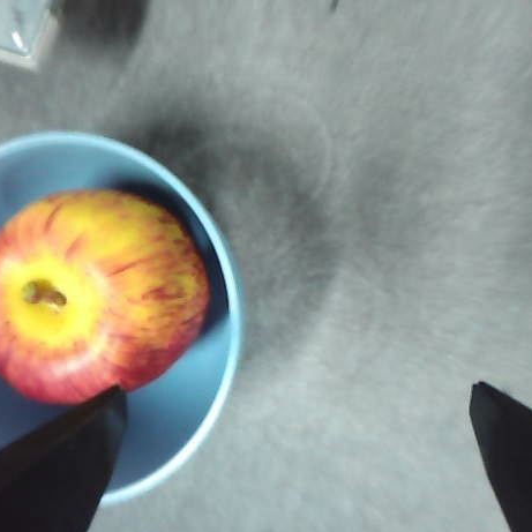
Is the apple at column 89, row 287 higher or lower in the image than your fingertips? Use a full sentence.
In the image, the apple at column 89, row 287 appears higher than the fingertips.
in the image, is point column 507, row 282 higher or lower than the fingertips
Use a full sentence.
Point column 507, row 282 is higher in the image.
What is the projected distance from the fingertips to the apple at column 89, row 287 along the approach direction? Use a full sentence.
The forward distance from the fingertips along the approach axis to the apple at column 89, row 287 is 41 mm.
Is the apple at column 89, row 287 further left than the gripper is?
yes
